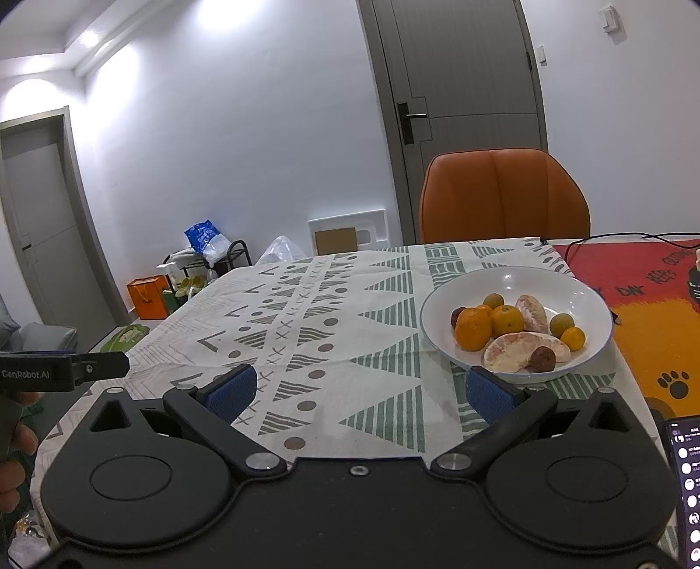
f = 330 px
distance from camera to pixel (281, 98) in cm? Roughly is fine.
The camera sees pixel (281, 98) at a depth of 161 cm.
How far does pixel (158, 260) sit from pixel (365, 339) in cm? Roughly is fine.
Going straight from pixel (365, 339) to pixel (158, 260) covers 249 cm.
Next: pixel (148, 354) or pixel (158, 260), which is closer to the camera?
Between pixel (148, 354) and pixel (158, 260), the one more in the foreground is pixel (148, 354).
How far back from the lens is pixel (295, 380) in cm? Roughly is fine.
The camera sees pixel (295, 380) at a depth of 34 cm.
